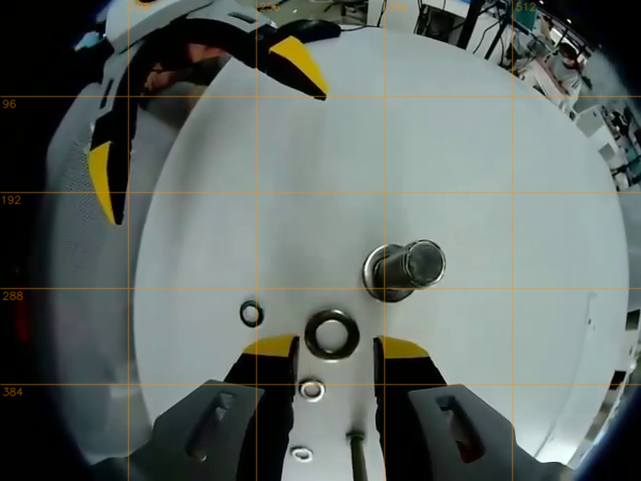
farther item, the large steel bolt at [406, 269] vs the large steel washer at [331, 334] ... the large steel washer
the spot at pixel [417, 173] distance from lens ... 5.9 inches
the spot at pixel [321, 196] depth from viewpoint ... 5.9 inches
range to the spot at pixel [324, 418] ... 4.6 inches
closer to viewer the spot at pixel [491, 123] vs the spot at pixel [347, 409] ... the spot at pixel [347, 409]
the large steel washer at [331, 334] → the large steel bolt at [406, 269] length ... 3.1 inches
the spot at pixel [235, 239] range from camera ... 5.8 inches
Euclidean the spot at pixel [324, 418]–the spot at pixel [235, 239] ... 5.8 inches
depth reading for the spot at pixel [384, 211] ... 5.7 inches
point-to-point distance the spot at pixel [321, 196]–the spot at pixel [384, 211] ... 1.8 inches
